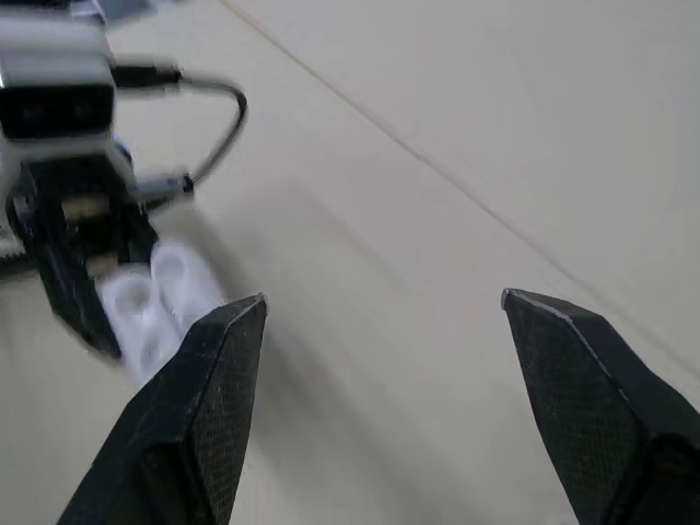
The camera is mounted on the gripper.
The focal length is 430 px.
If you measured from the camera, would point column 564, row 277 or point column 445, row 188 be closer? Point column 564, row 277
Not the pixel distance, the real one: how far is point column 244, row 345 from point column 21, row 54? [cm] 15.0 centimetres
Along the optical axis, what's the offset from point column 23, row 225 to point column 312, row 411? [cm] 5.3 centimetres
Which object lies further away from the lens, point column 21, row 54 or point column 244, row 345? Point column 21, row 54
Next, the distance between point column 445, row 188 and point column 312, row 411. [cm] 18.4 centimetres
